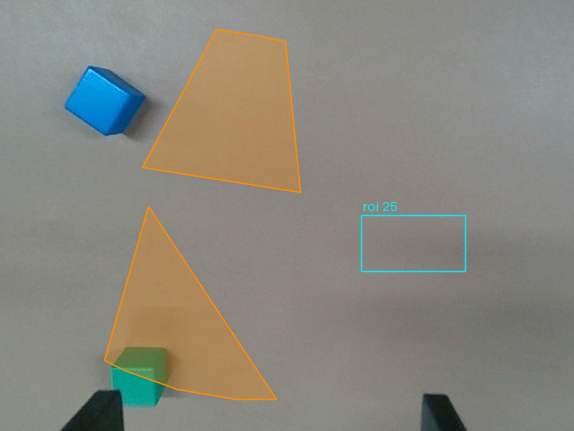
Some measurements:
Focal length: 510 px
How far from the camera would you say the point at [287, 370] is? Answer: 62.1 cm, roughly.
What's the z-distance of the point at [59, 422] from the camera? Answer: About 64.3 cm.
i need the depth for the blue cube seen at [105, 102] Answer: 50.4 cm or so.
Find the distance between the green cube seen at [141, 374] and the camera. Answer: I'd estimate 57.7 cm.
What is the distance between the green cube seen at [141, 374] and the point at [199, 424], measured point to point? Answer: Roughly 11.9 cm.
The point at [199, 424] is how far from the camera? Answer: It's 64.1 cm away.
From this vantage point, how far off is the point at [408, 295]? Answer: Roughly 59.6 cm.
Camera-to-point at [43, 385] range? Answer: I'd say 63.2 cm.
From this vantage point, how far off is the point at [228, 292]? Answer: It's 60.0 cm away.
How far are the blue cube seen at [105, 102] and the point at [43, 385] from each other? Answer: Best guess: 36.6 cm.
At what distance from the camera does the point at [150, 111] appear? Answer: About 55.6 cm.
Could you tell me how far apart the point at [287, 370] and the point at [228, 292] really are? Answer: About 12.3 cm, straight-line.
